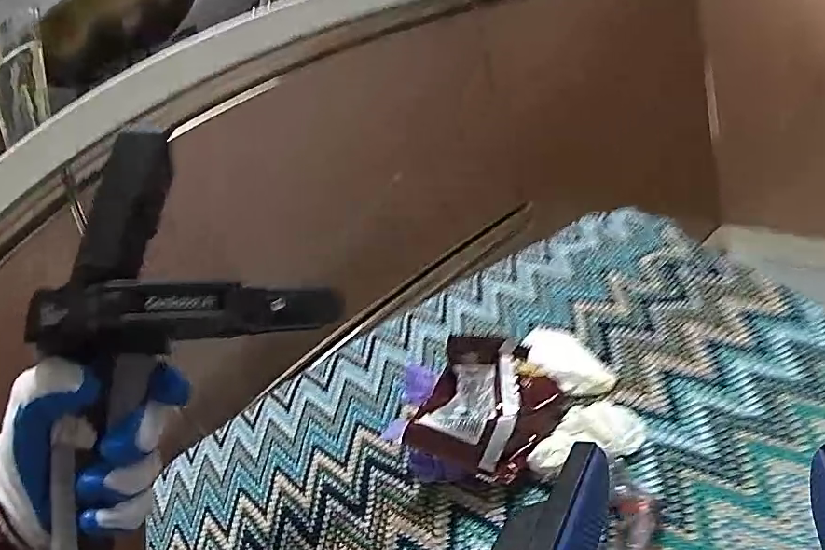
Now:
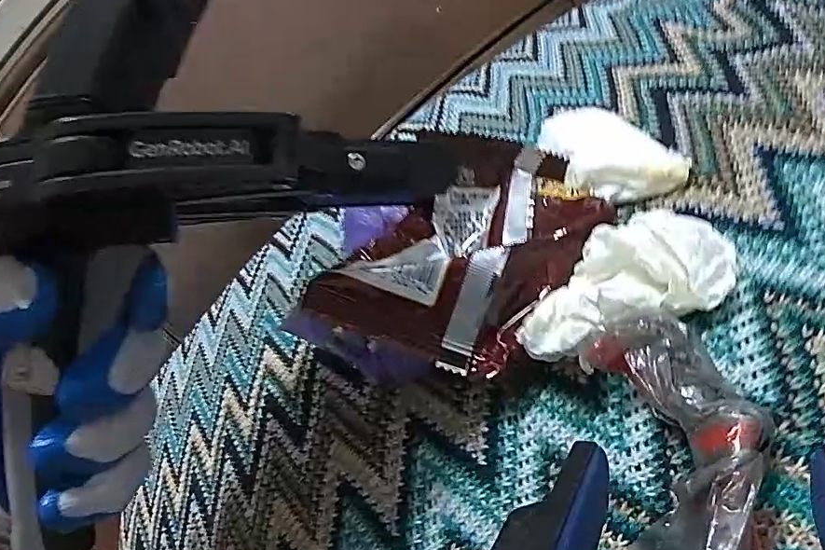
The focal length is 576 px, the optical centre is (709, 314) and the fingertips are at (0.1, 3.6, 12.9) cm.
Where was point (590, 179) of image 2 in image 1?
[557, 376]
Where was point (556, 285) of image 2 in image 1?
[546, 435]
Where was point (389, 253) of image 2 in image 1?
[435, 408]
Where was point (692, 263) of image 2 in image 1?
[621, 430]
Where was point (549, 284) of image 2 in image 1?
[539, 433]
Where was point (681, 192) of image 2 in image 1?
[615, 392]
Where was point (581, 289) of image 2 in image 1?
[563, 437]
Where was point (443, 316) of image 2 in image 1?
[480, 450]
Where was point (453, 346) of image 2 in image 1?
[484, 466]
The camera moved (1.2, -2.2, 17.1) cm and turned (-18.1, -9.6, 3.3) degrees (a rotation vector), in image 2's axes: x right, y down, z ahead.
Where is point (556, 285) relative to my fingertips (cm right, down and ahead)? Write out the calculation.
Same point in image 1: (546, 435)
Lens distortion: too large to triangulate
Depth ≈ 18.0 cm
Right of the camera = (x - centre x) · depth / focal length = (556 - 709) · 18.0 / 576 = -4.8 cm
Down from the camera = (y - centre y) · depth / focal length = (285 - 314) · 18.0 / 576 = -0.9 cm
Offset = (right, down, depth) - fingertips = (-4.8, -0.9, 18.0) - (0.1, 3.6, 12.9) = (-4.9, -4.5, 5.1) cm
Would the fingertips close on that exact spot? no
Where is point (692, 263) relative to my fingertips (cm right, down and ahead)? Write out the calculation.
Same point in image 1: (621, 430)
Lens distortion: too large to triangulate
Depth ≈ 17.8 cm
Right of the camera = (x - centre x) · depth / focal length = (692 - 709) · 17.8 / 576 = -0.5 cm
Down from the camera = (y - centre y) · depth / focal length = (263 - 314) · 17.8 / 576 = -1.6 cm
Offset = (right, down, depth) - fingertips = (-0.5, -1.6, 17.8) - (0.1, 3.6, 12.9) = (-0.6, -5.2, 4.9) cm
Would the fingertips close on that exact spot? no
